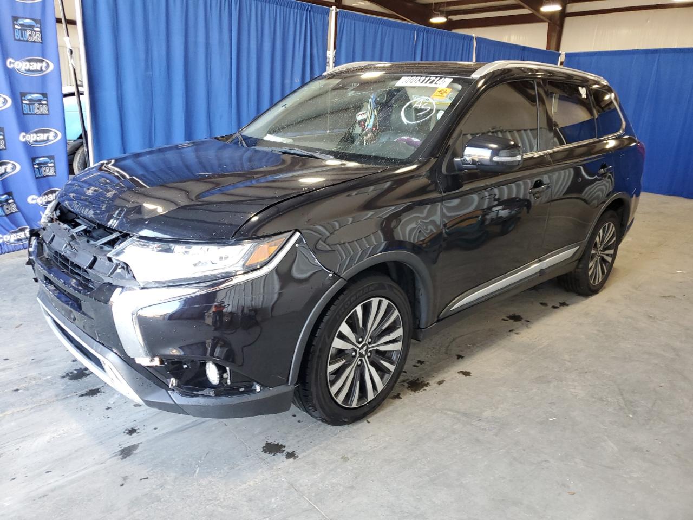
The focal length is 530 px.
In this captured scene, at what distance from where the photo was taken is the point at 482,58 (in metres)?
9.45

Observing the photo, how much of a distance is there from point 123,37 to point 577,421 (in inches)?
191

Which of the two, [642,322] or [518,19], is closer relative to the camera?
[642,322]

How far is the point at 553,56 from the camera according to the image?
1130 cm

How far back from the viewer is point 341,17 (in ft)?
22.3

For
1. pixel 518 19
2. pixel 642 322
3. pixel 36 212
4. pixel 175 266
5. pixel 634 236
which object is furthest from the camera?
pixel 518 19

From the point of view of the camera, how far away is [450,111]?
262 centimetres

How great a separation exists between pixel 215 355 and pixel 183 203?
58 centimetres

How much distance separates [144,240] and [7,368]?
5.05ft

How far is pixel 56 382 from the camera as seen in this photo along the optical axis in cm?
271

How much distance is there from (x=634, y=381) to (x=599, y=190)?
1.36 metres

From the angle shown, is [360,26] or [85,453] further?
[360,26]

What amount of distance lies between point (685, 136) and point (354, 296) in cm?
1005

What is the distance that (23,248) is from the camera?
4680mm

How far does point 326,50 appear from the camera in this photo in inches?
266

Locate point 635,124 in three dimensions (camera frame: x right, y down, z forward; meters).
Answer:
(5.67, -2.65, 10.48)

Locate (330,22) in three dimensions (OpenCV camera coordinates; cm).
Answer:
(-20, -296, 666)

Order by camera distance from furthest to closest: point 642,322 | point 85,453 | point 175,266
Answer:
point 642,322 → point 85,453 → point 175,266

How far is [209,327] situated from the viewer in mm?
1837

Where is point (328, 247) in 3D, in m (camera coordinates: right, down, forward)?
(-0.07, -0.05, 2.05)

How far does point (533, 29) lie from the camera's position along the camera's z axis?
1559cm

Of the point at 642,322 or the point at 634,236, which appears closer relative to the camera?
the point at 642,322

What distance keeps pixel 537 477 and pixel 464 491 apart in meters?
0.34
